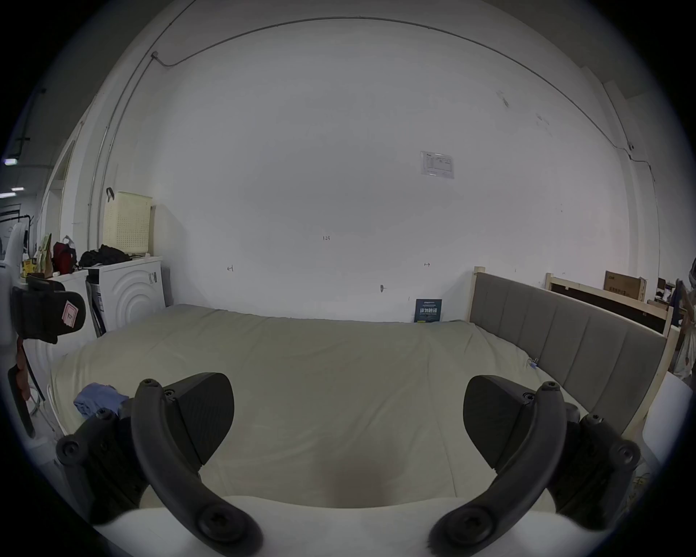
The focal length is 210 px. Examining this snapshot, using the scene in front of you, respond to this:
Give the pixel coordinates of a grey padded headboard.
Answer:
[566,339]

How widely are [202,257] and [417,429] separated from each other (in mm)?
1573

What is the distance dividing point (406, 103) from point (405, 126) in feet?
0.690

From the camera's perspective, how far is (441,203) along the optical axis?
1156mm

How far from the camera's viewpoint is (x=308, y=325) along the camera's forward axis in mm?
1084

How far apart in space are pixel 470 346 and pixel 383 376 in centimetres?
47.0

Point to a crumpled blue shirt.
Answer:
(100, 398)

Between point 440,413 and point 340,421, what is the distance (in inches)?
10.78

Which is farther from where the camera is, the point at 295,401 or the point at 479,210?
the point at 479,210

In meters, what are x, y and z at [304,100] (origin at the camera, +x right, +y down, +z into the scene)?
(-0.300, -1.228, 1.053)

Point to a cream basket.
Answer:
(125, 222)

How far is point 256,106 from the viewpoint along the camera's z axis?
1.058 meters

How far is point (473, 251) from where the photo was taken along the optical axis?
119.5 cm

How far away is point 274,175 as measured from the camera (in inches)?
45.30

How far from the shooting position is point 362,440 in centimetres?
38.2

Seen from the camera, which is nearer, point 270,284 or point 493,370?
point 493,370

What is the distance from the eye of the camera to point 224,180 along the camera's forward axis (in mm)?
1157

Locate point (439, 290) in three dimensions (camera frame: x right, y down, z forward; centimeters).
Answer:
(59.1, 7.5, 124.2)

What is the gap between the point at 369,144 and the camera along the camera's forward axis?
1106mm
